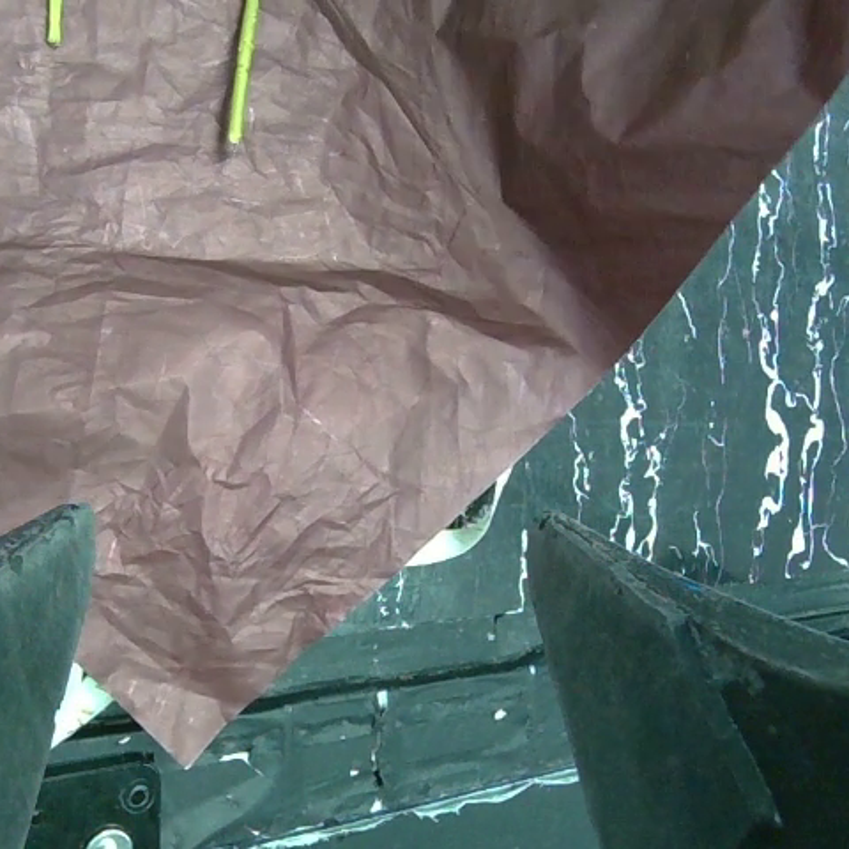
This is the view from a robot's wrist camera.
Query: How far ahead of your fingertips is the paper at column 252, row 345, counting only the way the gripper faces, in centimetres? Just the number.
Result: 16.2
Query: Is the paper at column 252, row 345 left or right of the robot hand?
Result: left
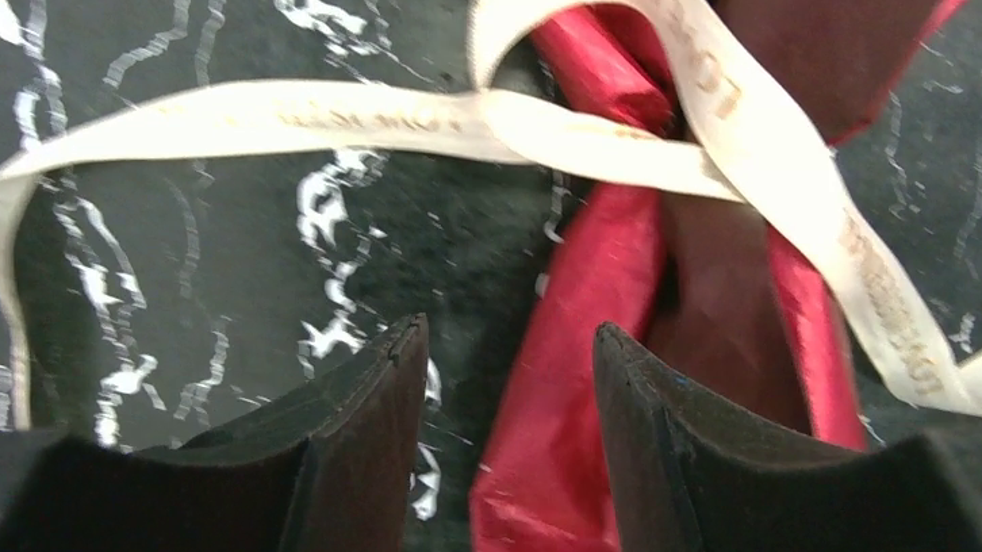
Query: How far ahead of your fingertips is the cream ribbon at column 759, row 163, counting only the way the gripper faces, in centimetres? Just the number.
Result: 3.6
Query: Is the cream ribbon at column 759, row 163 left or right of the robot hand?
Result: right
